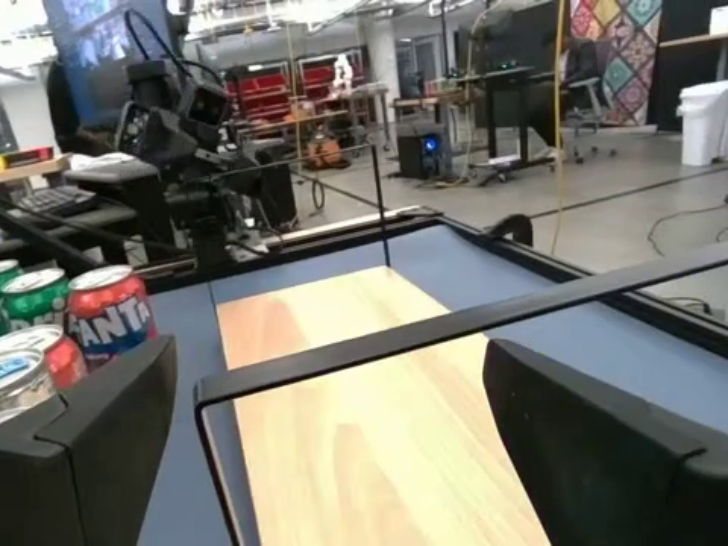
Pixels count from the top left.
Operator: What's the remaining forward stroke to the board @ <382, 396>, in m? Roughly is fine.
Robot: 0.16 metres
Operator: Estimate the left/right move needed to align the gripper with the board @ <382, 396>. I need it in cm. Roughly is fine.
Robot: Right: 4 centimetres
